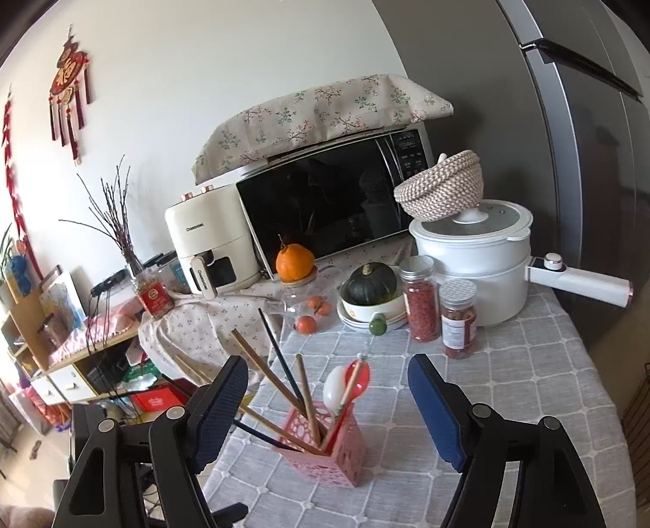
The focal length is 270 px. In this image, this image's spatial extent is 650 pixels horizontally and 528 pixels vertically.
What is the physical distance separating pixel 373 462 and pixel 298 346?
30.8 cm

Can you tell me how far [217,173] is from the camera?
49.1 cm

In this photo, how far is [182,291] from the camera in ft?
2.459

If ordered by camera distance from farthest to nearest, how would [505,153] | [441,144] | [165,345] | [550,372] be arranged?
[441,144] → [165,345] → [505,153] → [550,372]

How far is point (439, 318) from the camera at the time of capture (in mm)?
423

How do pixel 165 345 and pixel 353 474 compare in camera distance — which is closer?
pixel 353 474

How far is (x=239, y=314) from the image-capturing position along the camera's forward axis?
2.139 ft

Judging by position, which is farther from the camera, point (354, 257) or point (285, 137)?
point (354, 257)

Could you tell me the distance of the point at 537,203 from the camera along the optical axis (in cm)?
43.4

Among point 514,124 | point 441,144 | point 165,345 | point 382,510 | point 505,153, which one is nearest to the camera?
point 382,510

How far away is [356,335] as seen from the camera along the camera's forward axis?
20.14 inches

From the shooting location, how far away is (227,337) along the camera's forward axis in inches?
26.04

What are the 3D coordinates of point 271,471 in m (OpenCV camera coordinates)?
(-0.077, 0.287, 0.281)

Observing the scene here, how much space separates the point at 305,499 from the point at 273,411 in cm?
17.5

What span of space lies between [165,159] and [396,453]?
3.454 ft

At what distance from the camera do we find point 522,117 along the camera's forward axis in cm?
37.5

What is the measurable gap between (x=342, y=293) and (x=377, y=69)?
796 millimetres

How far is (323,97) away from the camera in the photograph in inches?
19.14

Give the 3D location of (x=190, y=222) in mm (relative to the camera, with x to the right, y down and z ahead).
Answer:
(-345, -113, 618)

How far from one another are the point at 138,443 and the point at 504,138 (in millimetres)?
718

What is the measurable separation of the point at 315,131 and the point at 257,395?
538 millimetres

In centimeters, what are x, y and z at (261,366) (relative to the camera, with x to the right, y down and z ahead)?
(-7.3, 11.6, 28.1)

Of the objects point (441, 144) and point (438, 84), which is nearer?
point (438, 84)
